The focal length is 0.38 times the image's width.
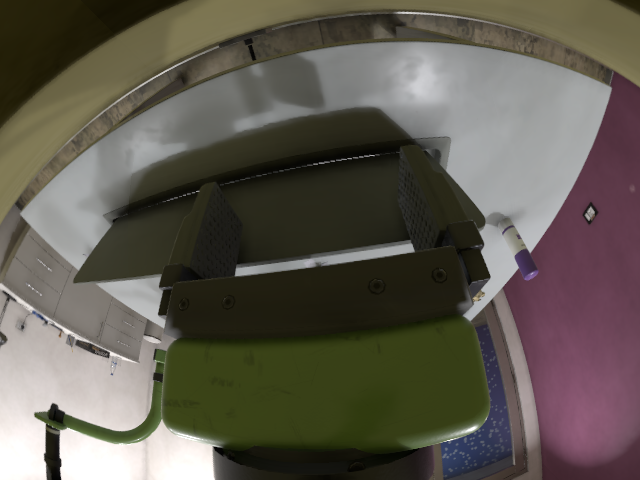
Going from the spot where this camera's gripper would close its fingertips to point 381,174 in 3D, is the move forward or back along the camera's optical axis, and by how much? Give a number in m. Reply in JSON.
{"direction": "forward", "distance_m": 0.061}

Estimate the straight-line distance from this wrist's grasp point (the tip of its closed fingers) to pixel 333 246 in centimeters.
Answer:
3.5

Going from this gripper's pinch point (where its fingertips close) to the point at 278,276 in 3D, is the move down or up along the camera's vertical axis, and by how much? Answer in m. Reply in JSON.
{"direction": "down", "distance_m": 0.038}

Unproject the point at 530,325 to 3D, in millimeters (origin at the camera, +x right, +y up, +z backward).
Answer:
(2077, -844, -1680)

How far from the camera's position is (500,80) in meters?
0.146

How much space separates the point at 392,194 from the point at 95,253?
31.9 cm

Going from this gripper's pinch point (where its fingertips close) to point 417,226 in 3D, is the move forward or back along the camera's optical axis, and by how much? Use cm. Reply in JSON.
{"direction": "back", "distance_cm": 2.4}

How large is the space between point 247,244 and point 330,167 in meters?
0.108

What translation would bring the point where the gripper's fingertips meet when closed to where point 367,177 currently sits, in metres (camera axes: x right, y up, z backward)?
(0.043, 0.022, -0.061)

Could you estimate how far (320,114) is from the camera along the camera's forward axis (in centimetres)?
18.5

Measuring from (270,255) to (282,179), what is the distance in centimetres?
9.7

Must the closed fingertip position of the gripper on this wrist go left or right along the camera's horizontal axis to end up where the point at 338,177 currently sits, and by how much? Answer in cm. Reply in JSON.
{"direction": "right", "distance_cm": 2.0}

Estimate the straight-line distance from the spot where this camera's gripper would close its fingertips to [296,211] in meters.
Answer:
0.045

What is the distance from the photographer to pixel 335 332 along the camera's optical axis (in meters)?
0.060

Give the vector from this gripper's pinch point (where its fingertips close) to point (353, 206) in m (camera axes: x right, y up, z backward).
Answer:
(0.027, -0.005, -0.034)

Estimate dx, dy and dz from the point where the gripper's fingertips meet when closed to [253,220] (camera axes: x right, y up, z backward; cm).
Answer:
(-4.4, -1.3, -4.5)

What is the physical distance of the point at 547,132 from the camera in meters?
0.177

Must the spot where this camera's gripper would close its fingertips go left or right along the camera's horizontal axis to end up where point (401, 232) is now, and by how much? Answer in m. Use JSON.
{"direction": "right", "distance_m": 0.052}

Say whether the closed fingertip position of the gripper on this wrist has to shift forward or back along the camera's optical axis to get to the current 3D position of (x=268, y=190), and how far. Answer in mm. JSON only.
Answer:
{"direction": "forward", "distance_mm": 76}

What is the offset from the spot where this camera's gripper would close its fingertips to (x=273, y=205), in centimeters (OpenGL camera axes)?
(-3.1, -0.1, -5.5)
